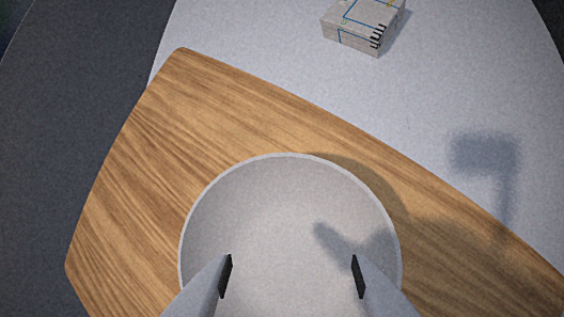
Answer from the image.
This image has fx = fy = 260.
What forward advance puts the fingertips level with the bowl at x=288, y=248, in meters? 0.065 meters.
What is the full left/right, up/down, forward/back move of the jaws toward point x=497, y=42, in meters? Right: 0.212 meters; up: 0.150 meters; forward: 0.126 meters.
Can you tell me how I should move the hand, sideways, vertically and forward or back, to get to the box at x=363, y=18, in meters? Right: 0.063 meters; up: 0.144 meters; forward: 0.134 meters.
